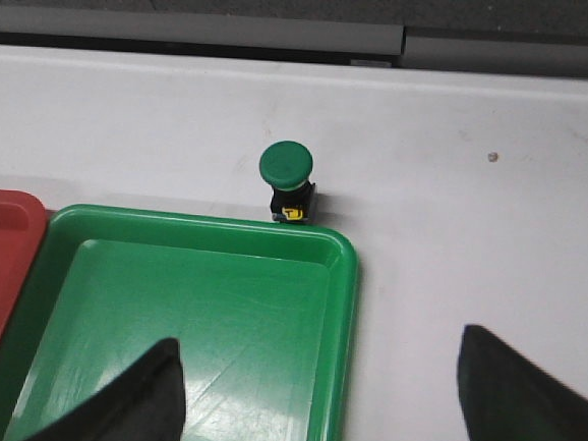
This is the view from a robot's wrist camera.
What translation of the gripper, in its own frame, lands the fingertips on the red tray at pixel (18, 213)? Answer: 0.244 m to the left, 0.057 m down, 0.287 m forward.
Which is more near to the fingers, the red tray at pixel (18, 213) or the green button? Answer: The green button.
